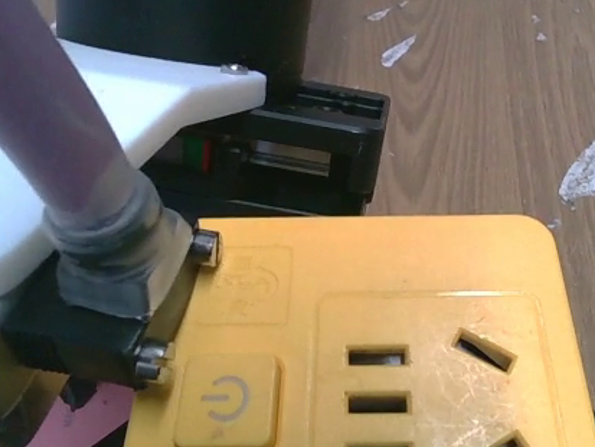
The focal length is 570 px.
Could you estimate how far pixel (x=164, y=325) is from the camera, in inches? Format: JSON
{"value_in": 3}
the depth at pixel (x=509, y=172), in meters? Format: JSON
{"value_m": 0.21}
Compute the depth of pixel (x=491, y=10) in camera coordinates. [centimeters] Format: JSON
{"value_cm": 27}
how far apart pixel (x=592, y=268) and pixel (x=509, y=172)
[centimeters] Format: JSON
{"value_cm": 5}
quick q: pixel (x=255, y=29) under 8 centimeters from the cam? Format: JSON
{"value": false}
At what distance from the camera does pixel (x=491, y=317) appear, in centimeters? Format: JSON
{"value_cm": 7}
